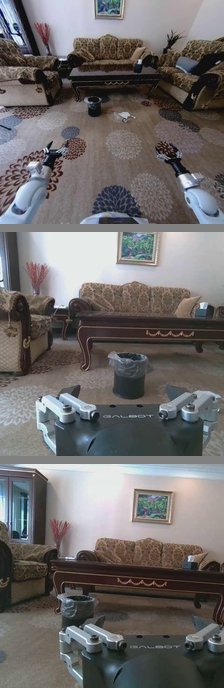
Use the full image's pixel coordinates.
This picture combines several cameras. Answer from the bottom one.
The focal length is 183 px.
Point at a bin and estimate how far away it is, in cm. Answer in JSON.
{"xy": [77, 608], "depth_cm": 118.6}
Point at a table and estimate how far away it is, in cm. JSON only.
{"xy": [142, 581], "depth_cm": 168.7}
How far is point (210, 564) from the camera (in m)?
2.79
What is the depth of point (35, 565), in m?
2.00
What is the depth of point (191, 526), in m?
3.69
